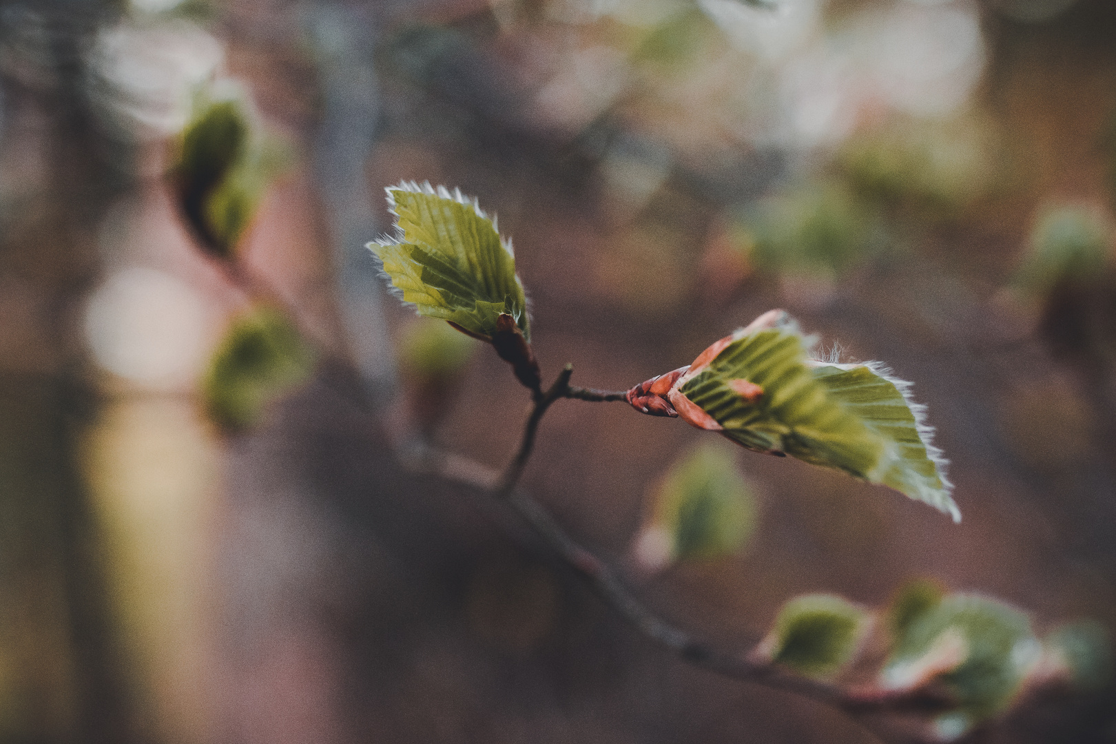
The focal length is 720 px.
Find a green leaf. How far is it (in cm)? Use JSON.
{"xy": [816, 410], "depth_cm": 7.7}
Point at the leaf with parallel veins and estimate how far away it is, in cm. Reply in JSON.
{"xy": [451, 261], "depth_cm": 9.1}
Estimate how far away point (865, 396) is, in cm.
8.3
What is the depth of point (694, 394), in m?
0.09
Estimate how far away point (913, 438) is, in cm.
8.1
